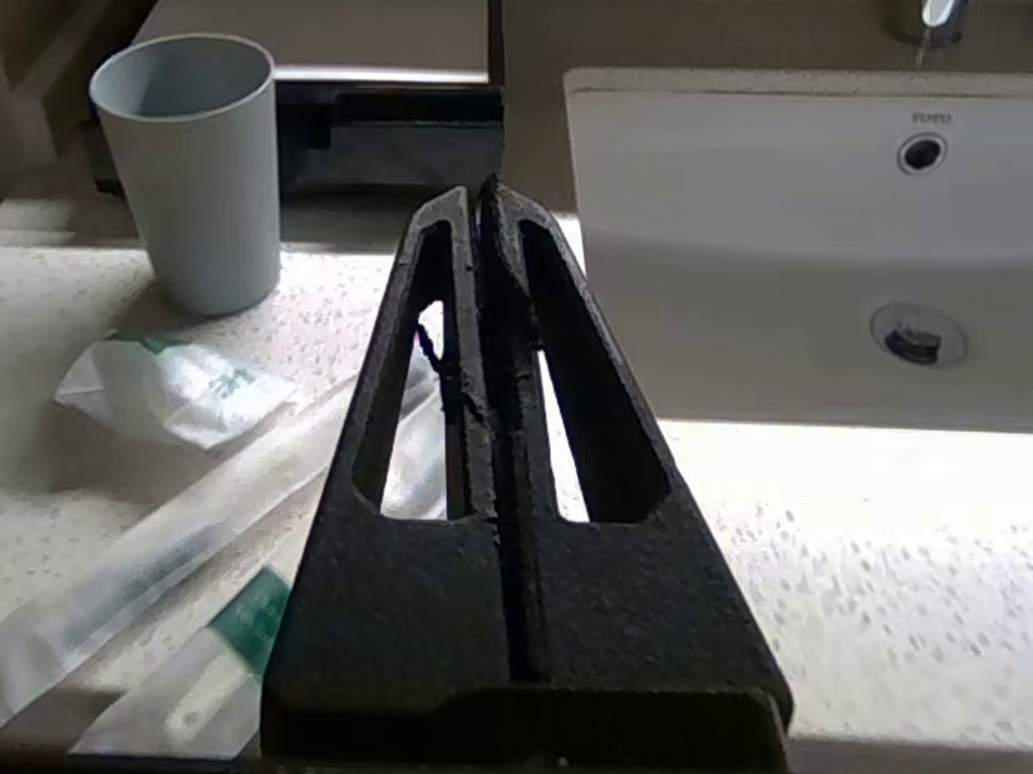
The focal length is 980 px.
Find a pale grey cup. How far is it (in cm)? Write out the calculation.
Position in the image: (182, 88)
Edges: (180, 34), (193, 311)
Span in pixels = sqrt((193 - 180)^2 + (311 - 34)^2) = 277 px
True span ≈ 12.4 cm
Depth = focal length * true span / span in pixels = 980 * 12.4 / 277 = 43.9 cm
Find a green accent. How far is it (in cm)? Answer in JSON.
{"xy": [249, 616], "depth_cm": 32.6}
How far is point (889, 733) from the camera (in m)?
0.30
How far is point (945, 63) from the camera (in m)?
0.62
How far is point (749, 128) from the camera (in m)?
0.64
